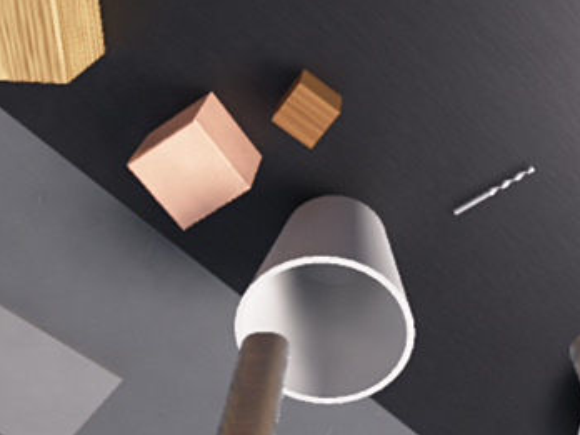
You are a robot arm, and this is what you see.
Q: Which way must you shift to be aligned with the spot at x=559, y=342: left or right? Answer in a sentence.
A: The answer is right.
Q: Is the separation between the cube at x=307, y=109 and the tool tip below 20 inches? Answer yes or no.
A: Yes
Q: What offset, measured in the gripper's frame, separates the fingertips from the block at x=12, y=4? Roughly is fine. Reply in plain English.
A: 7 inches to the left, 2 inches up and 7 inches forward, relative to the hand.
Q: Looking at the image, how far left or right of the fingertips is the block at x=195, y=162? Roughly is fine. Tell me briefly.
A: 4 inches to the left, more or less.
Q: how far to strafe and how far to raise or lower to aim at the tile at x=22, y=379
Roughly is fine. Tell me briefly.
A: 10 inches to the left and 8 inches down, roughly.
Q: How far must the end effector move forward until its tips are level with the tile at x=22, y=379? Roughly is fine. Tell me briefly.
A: About 10 inches.
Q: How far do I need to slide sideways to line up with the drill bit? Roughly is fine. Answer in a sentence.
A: It's 2 inches to the right.
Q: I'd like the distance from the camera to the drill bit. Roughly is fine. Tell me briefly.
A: 17 inches, roughly.
